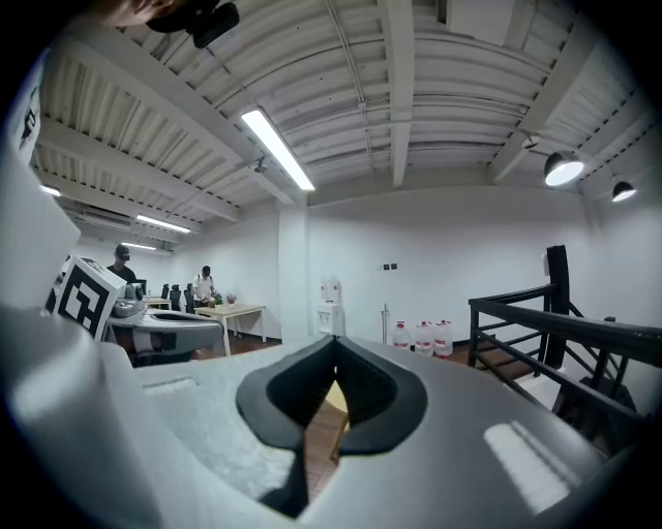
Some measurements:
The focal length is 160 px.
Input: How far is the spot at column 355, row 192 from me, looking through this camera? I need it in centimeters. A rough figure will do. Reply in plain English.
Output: Relative to the camera, the spot at column 355, row 192 sits at a depth of 227 centimeters.
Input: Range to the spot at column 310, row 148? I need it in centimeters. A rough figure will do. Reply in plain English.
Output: From the viewpoint of this photo, the spot at column 310, row 148 is 163 centimeters away.
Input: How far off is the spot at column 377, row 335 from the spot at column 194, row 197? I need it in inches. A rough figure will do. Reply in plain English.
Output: A string stretched from the spot at column 194, row 197 to the spot at column 377, row 335 would measure 142 inches.
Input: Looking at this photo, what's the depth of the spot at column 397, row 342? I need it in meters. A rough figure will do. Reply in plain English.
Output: The distance between the lens and the spot at column 397, row 342 is 1.86 meters.
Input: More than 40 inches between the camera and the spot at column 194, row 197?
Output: yes
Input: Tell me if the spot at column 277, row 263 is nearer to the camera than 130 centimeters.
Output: no
